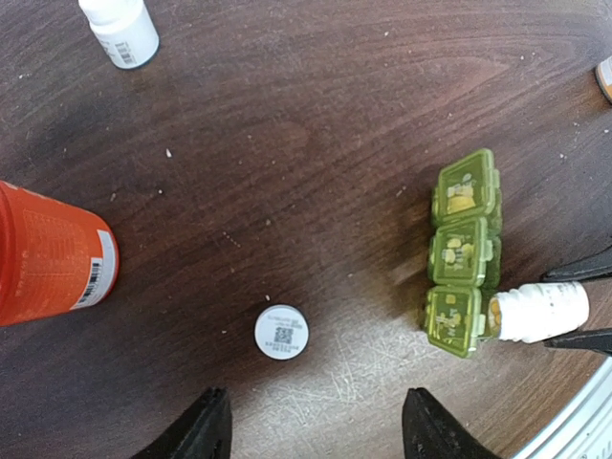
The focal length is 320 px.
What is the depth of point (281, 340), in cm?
14.8
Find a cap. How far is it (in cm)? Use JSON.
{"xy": [281, 327], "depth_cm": 14.9}
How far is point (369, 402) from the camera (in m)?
0.16
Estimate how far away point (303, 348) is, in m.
0.16
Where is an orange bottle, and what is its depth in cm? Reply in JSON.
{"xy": [58, 248], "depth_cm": 9.4}
